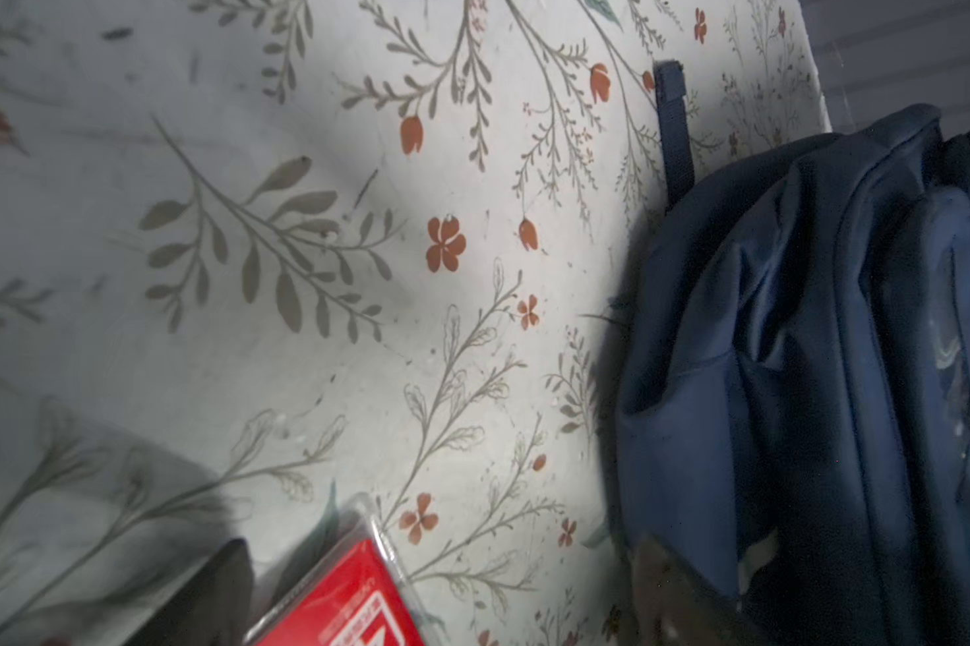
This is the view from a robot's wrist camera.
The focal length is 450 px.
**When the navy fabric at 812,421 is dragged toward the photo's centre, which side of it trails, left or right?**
right

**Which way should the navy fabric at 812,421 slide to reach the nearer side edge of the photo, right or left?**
right

